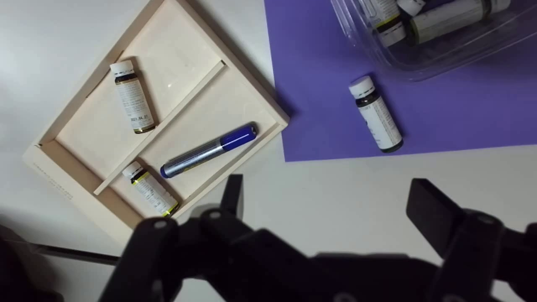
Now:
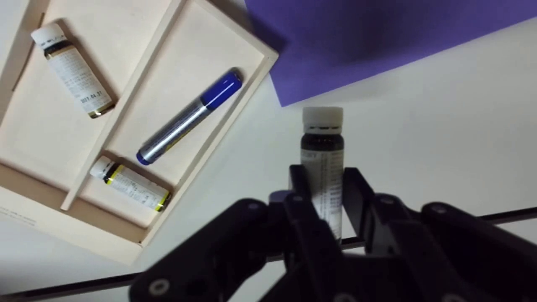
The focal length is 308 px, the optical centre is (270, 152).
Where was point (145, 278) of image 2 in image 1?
on the gripper
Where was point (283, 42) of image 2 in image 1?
[295, 112]
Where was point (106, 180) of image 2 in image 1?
[133, 181]
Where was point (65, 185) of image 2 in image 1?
[103, 175]
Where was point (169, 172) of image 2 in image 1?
[183, 187]
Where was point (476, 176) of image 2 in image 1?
hidden
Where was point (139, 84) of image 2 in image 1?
[177, 116]
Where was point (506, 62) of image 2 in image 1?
[492, 176]
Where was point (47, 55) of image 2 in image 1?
[116, 81]
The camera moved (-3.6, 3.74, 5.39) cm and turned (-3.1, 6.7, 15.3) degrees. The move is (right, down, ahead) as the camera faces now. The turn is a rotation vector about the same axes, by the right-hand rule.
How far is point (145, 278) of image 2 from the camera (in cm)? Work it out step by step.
Match in image 1: it moves with the camera, so can't triangulate
Depth ≈ 8.3 cm
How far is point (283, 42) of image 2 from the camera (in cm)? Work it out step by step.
Match in image 1: (295, 112)
Lens distortion: small
With the camera's turn undone = (295, 112) rotated by (3.1, -6.7, -15.3) degrees = (246, 95)
Shift in y = 95 - 42 = 53 px
Pixels from centre = 95 - 152 = -57 px
Depth = (focal length · move down - pixels from centre · move ahead) / shift = (308 · 3.74 - (-57) · 5.39) / 53 = (1151.92 - (-307.23)) / 53 = 1459.15 / 53 = 27.5 cm
